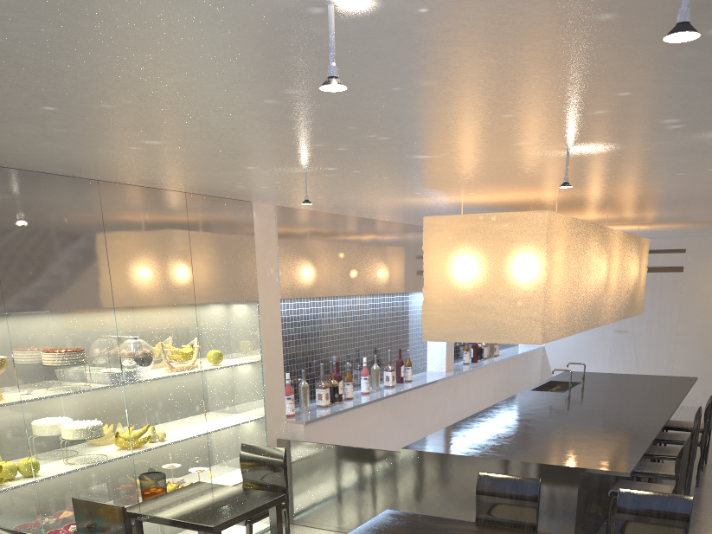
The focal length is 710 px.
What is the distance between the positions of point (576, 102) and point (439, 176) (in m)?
0.86

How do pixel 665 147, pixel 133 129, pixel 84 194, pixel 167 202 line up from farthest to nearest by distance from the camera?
1. pixel 167 202
2. pixel 84 194
3. pixel 665 147
4. pixel 133 129

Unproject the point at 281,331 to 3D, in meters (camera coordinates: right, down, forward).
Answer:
(-0.29, 0.25, 2.91)

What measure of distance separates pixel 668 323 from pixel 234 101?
199 inches

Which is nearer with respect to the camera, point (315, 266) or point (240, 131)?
point (240, 131)

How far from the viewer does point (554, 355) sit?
5.99 m

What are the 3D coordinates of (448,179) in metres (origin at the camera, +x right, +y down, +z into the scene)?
(0.26, -0.23, 2.21)

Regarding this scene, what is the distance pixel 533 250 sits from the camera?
2.47 m

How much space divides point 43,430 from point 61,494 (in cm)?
19

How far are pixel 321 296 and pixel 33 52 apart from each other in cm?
220

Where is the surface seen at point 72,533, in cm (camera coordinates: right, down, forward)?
(-81, 73, 193)

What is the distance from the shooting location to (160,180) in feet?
7.17

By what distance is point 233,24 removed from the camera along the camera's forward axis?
91 cm

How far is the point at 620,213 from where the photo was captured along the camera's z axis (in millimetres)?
3391

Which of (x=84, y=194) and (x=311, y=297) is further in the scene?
(x=311, y=297)

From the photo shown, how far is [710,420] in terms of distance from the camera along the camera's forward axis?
3525 mm

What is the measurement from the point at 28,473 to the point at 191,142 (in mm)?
954

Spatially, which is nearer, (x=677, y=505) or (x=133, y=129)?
(x=133, y=129)

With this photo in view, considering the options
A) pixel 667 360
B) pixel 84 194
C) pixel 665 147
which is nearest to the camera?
pixel 665 147

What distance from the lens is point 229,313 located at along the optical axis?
2.62 meters

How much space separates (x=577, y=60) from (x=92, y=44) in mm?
594

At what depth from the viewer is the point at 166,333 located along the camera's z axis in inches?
92.1

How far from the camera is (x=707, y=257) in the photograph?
5.48 metres
